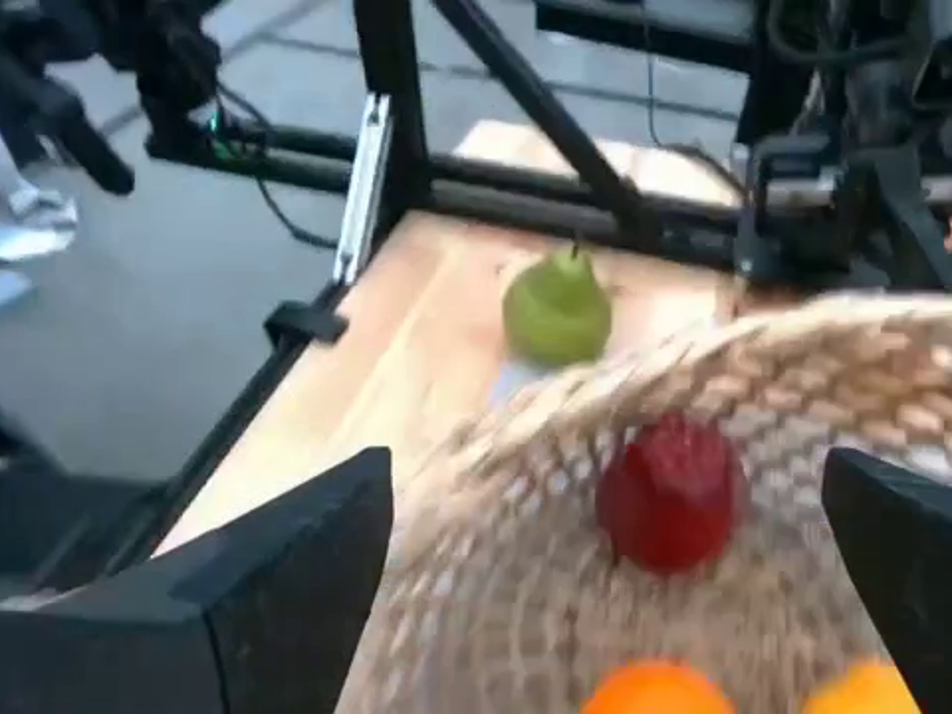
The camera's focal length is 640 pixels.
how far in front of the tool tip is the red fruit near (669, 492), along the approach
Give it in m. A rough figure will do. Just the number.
0.17

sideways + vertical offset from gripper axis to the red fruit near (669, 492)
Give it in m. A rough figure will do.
right by 0.04 and down by 0.11

